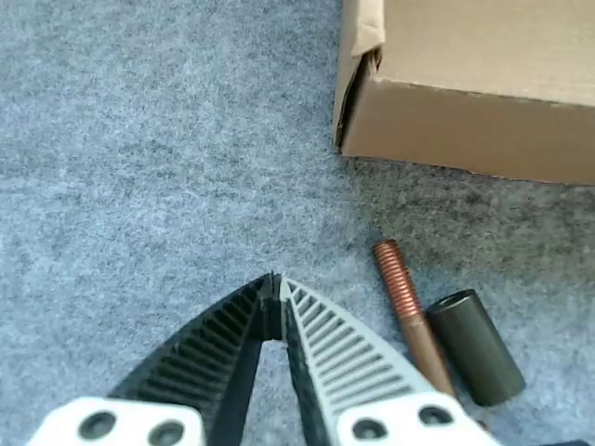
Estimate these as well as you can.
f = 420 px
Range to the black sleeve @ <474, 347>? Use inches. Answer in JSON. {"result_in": 5.0}
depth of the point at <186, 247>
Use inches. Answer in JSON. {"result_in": 5.6}
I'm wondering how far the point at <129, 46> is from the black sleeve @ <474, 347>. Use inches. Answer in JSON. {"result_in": 6.1}
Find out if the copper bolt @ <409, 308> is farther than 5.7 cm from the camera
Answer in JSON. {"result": true}
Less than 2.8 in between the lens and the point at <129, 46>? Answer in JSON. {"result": false}
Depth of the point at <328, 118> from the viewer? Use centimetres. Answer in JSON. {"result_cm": 15.0}
